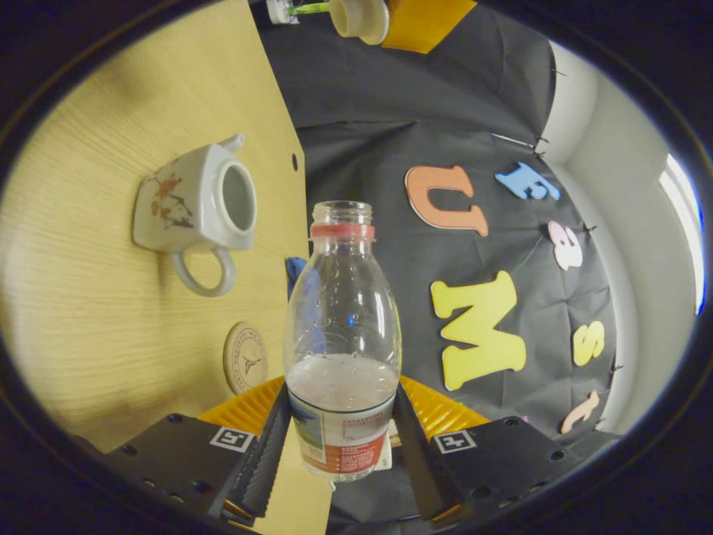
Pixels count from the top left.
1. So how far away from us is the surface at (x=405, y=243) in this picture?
About 70.7 centimeters from the camera.
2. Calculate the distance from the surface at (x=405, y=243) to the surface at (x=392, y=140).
41.4 centimeters or so.
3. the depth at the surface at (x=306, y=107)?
76.5 centimeters.
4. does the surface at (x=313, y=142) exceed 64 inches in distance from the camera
No
